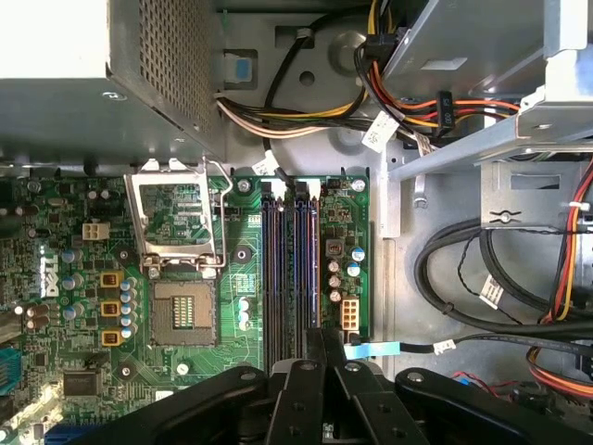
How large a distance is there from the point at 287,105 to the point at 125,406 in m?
0.223

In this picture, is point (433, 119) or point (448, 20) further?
point (433, 119)

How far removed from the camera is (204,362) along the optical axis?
235mm

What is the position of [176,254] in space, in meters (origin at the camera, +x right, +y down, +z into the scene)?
(-0.075, 0.017, 0.227)

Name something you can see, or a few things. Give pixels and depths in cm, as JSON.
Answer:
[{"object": "white connector", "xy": [349, 312], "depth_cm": 22.3}, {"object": "ram", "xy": [312, 269], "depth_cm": 22.1}]

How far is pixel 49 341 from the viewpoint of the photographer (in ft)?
0.766

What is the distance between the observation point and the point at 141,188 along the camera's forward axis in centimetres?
21.6

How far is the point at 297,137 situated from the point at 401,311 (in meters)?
0.137

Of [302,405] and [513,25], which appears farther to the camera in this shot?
[513,25]

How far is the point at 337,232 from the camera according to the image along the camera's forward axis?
0.761ft

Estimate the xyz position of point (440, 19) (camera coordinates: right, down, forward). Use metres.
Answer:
(0.053, -0.076, 0.133)

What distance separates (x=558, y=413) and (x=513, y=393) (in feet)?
0.082

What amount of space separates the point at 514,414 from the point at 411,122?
156mm

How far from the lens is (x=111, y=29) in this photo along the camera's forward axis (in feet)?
0.289

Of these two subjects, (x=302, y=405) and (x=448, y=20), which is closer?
(x=302, y=405)

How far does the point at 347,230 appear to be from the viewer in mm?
233

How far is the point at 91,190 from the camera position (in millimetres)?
230

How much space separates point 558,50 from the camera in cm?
8.4
